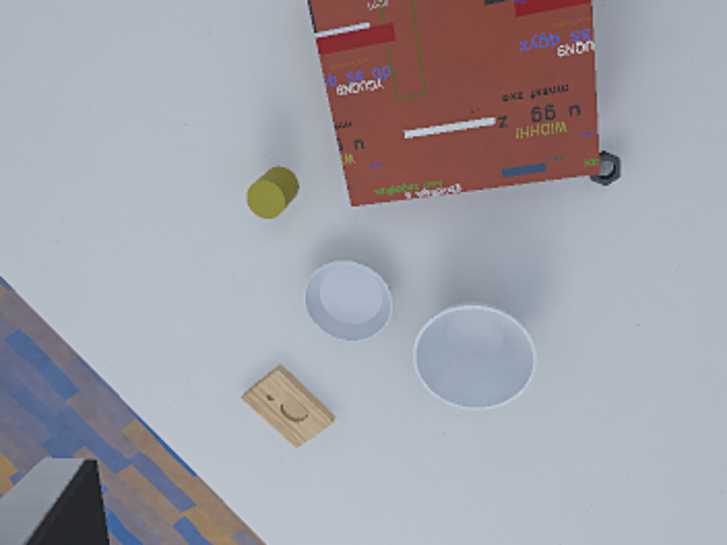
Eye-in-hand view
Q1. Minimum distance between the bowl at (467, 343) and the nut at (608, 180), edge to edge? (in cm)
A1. 10.6

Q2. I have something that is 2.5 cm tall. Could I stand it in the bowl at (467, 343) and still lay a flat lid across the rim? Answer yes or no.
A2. yes

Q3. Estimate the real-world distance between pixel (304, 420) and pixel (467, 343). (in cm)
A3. 16.5

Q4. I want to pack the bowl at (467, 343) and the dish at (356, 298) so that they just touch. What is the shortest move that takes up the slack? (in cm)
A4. 3.1

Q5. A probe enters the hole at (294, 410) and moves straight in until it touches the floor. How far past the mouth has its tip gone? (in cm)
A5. 0.5

